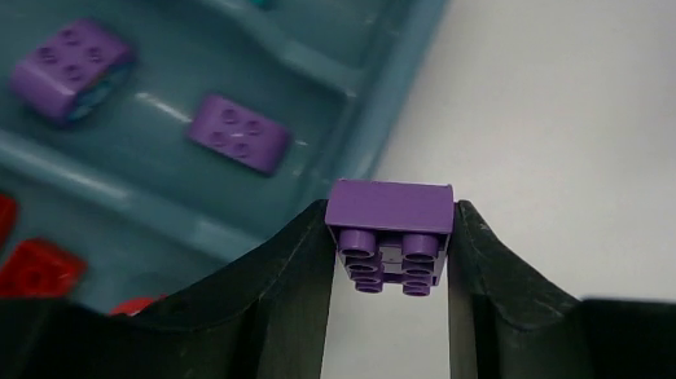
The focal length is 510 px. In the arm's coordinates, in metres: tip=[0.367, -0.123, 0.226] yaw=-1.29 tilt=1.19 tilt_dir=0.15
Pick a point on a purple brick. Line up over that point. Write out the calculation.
Purple brick: at (390, 203)
Going straight down, the gripper lands at: (385, 212)
Offset right in the image ~ -0.005 m
Offset up in the image ~ -0.002 m
Image right, in the arm's axes = (cos(yaw), sin(yaw)) = (cos(-1.29), sin(-1.29)) = (0.277, -0.961)
Image up, in the arm's axes = (-sin(yaw), cos(yaw)) = (0.961, 0.277)
Move = offset right * image right + offset up * image up = -0.005 * (0.277, -0.961) + (-0.002) * (0.961, 0.277) = (-0.003, 0.004) m
Target = tip + move = (0.367, -0.123) + (-0.003, 0.004) = (0.364, -0.119) m
Length of the move = sqrt((-0.003)**2 + 0.004**2) = 0.005 m
Lined up to begin with (within 0.02 m)? 0.005 < 0.02, so yes
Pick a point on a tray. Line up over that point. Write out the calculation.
Tray: at (412, 31)
Going straight down, the gripper lands at: (385, 212)
Offset right in the image ~ 0.046 m
Offset up in the image ~ 0.126 m
Image right, in the arm's axes = (cos(yaw), sin(yaw)) = (cos(-1.29), sin(-1.29)) = (0.277, -0.961)
Image up, in the arm's axes = (-sin(yaw), cos(yaw)) = (0.961, 0.277)
Move = offset right * image right + offset up * image up = 0.046 * (0.277, -0.961) + 0.126 * (0.961, 0.277) = (0.134, -0.009) m
Target = tip + move = (0.367, -0.123) + (0.134, -0.009) = (0.501, -0.132) m
Length of the move = sqrt(0.134**2 + (-0.009)**2) = 0.134 m
Lined up to begin with (within 0.02 m)? 0.134 >= 0.02, so no
